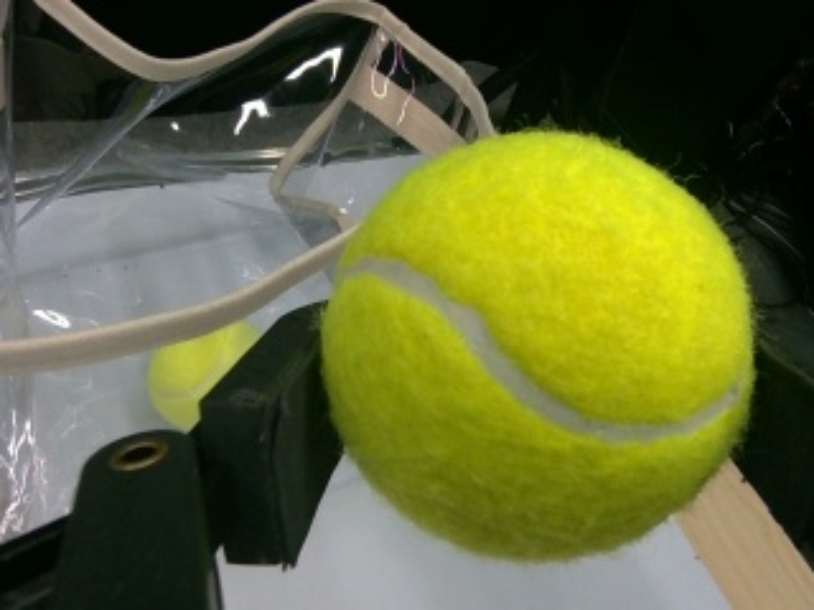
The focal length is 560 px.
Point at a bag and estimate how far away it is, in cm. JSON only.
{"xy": [169, 184], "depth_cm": 41.2}
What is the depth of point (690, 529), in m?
0.383
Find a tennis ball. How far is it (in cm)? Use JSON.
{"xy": [538, 341], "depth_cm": 6.1}
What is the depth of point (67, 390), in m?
0.319
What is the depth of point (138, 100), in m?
0.254
